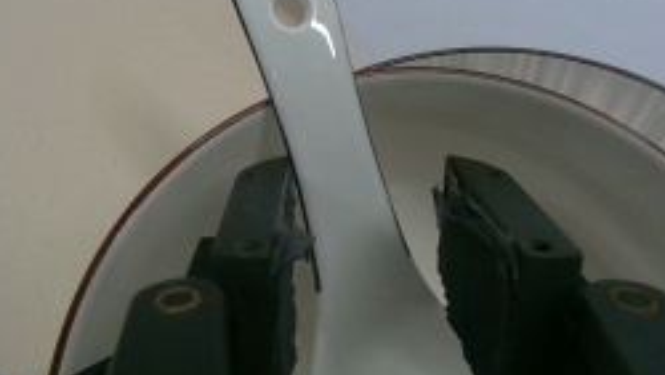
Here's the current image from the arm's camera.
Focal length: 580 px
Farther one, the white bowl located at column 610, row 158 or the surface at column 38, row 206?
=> surface at column 38, row 206
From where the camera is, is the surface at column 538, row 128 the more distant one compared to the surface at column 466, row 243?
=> yes
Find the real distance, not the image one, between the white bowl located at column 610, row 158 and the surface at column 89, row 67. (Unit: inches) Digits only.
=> 6.1
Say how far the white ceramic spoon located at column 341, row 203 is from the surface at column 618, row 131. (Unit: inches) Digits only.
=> 2.0
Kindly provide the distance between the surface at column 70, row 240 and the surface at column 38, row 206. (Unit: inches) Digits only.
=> 0.6
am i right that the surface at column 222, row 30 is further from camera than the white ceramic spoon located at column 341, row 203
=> yes
